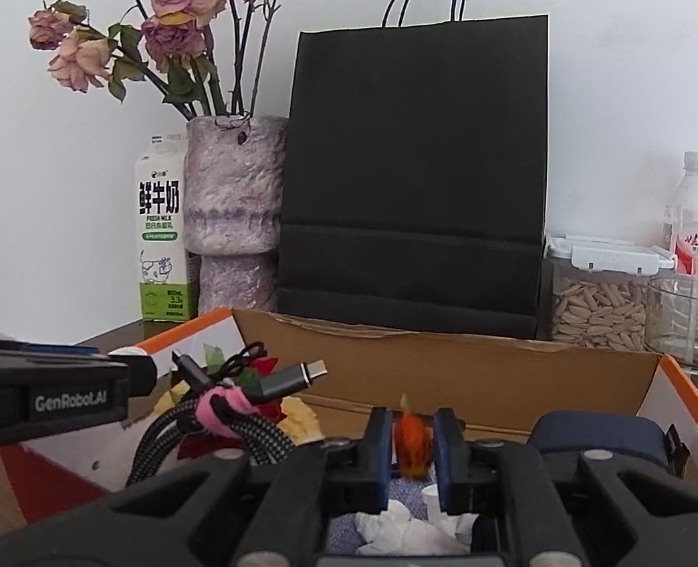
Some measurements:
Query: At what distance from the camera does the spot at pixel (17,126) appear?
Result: Roughly 83.8 cm from the viewpoint.
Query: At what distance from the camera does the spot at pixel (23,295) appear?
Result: Roughly 90.5 cm from the viewpoint.
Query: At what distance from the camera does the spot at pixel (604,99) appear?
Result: Roughly 44.6 cm from the viewpoint.
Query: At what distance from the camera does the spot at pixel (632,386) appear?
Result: Roughly 29.0 cm from the viewpoint.
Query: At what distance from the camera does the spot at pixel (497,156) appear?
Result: Roughly 39.6 cm from the viewpoint.
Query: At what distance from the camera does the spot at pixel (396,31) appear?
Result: Roughly 42.7 cm from the viewpoint.
